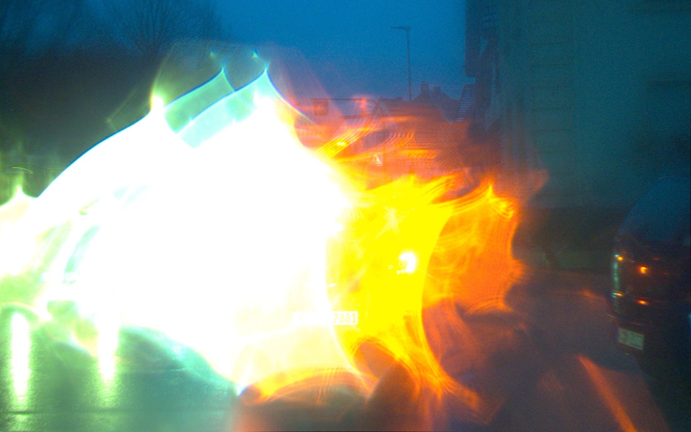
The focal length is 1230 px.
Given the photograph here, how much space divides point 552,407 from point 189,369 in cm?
336

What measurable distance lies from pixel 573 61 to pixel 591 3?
1.03 meters

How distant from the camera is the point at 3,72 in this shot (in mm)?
33229

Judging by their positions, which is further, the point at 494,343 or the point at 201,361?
the point at 494,343

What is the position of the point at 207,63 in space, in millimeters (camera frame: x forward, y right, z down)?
(52852, -5823, -6295)

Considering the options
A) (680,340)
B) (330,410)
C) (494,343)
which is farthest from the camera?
(494,343)

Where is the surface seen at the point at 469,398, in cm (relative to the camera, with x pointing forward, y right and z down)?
(911, 93, 137)

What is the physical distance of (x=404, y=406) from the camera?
9305 mm

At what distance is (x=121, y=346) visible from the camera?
17236 millimetres

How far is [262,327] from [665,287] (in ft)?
10.8

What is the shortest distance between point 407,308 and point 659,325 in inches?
92.4

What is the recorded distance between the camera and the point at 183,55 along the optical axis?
52821mm

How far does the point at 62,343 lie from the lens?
17.1 metres

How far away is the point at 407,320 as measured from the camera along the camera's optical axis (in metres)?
9.68

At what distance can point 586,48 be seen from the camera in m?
21.4

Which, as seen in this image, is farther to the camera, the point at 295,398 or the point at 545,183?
the point at 545,183

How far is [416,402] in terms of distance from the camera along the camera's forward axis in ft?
31.1

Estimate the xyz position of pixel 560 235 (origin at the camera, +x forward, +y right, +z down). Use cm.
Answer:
(1970, 346, 38)

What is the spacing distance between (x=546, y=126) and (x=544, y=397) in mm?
13133

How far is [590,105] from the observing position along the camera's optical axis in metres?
21.4

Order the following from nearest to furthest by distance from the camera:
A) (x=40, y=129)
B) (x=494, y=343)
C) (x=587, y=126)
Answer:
(x=494, y=343)
(x=587, y=126)
(x=40, y=129)

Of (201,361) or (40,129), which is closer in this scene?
(201,361)

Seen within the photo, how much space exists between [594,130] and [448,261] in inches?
487
